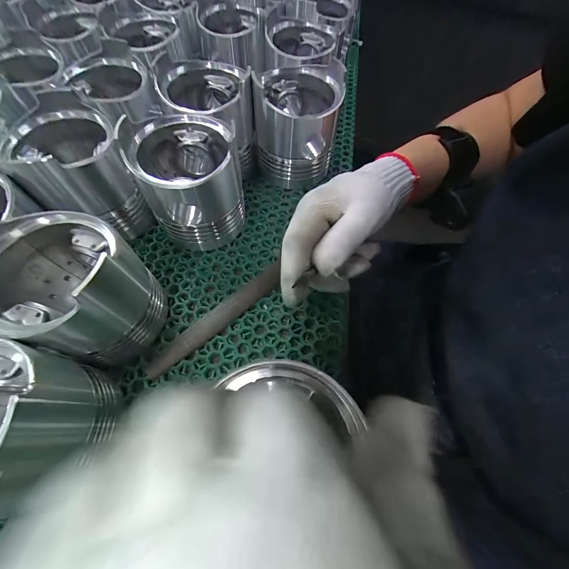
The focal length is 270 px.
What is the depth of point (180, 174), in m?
0.21
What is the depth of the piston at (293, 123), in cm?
28.6
